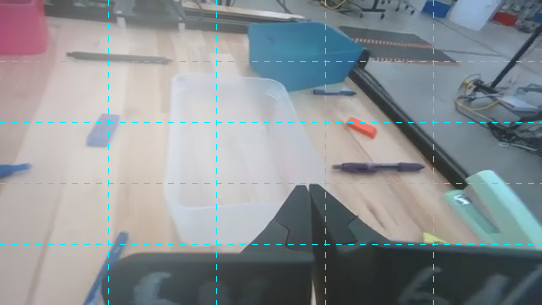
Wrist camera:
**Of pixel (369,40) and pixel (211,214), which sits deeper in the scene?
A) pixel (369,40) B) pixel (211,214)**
A

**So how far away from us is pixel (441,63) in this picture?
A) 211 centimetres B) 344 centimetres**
B

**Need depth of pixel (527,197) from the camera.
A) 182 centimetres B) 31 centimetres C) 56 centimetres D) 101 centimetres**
A

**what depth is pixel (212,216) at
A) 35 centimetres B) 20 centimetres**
B

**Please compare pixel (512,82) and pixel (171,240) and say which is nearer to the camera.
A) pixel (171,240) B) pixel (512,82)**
A

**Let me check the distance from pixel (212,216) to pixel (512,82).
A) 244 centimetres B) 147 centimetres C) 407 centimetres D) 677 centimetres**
C

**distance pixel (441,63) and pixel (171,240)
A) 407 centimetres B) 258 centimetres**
A

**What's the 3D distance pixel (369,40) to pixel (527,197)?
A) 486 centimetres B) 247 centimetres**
B

